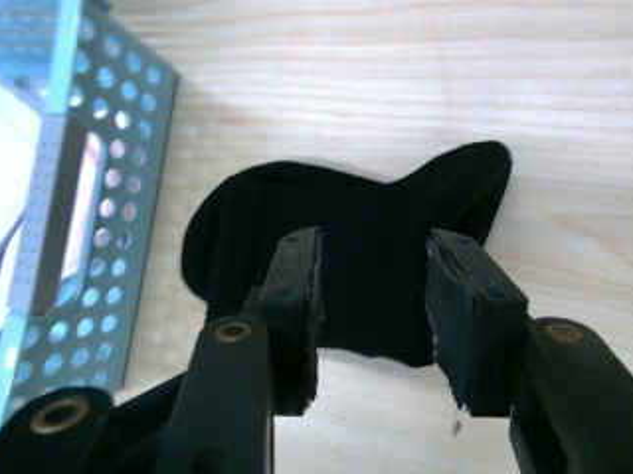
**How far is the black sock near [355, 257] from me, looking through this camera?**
about 8.0in

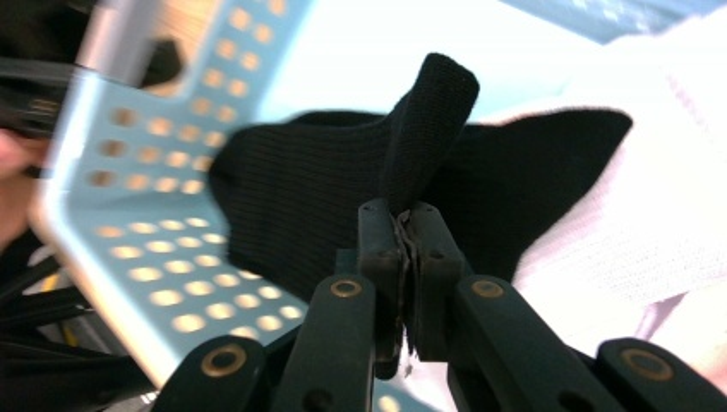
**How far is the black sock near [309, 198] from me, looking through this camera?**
about 6.8in

